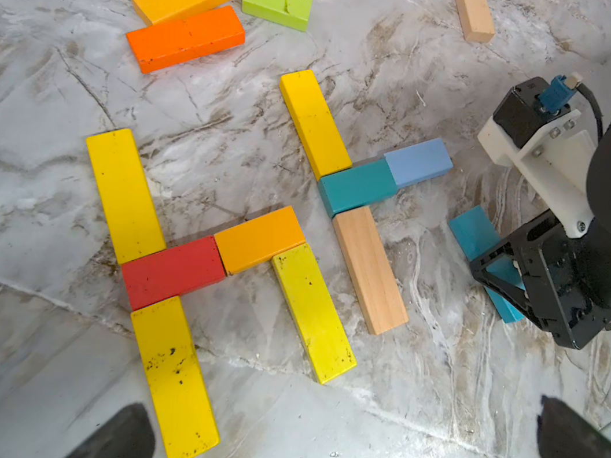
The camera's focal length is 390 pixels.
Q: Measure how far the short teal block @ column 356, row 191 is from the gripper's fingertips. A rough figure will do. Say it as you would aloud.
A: Nine inches.
